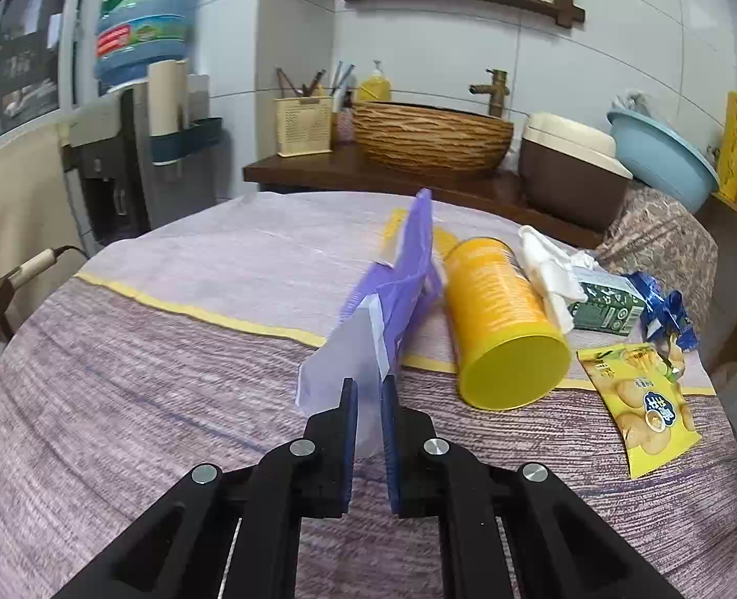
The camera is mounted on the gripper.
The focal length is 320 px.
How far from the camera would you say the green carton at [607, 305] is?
22.7 cm
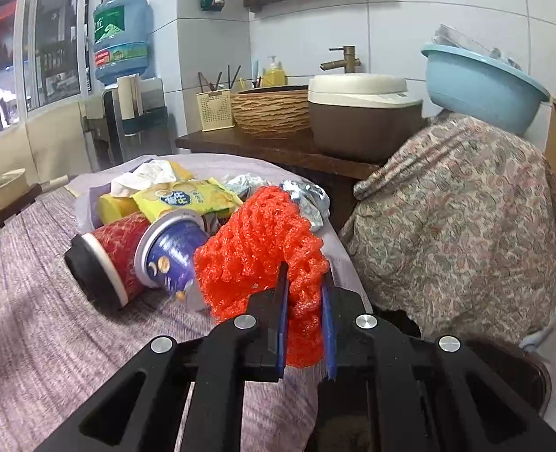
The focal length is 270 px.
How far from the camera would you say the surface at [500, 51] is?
38.0 cm
